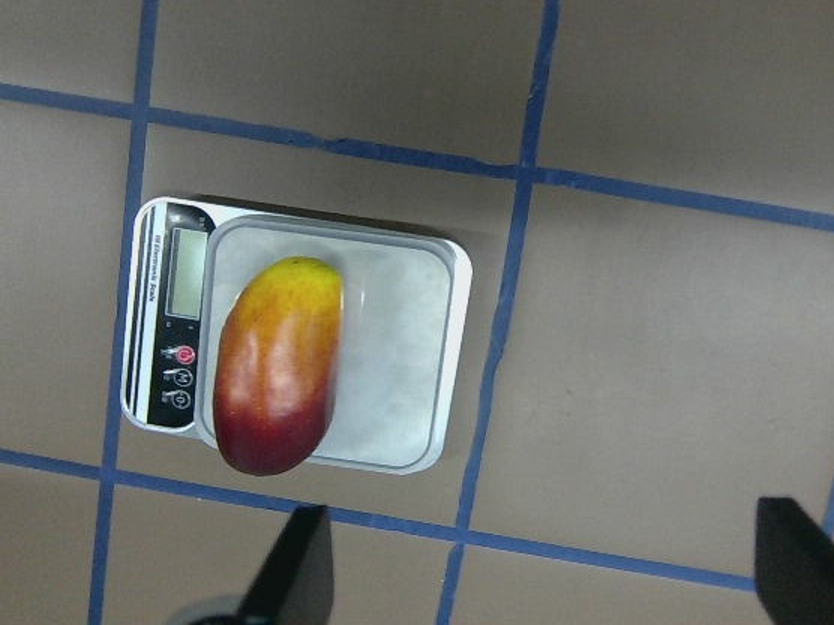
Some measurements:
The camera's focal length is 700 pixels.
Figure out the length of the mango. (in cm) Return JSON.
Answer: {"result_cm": 11.8}
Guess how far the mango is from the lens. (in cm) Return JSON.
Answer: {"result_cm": 36.2}
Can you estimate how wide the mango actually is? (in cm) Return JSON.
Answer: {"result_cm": 6.0}
